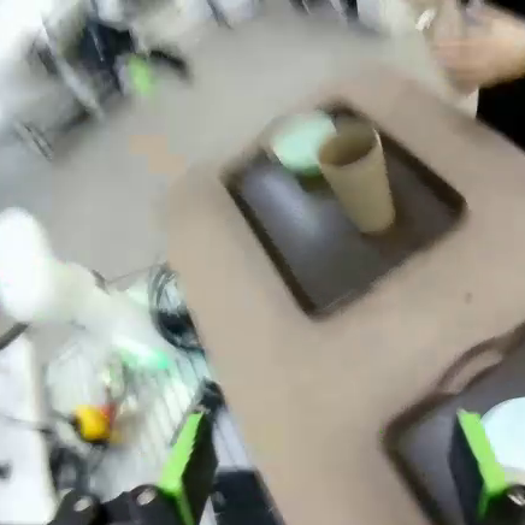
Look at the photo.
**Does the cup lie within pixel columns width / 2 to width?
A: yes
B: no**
A

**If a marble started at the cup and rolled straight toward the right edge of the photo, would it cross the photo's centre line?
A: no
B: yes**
A

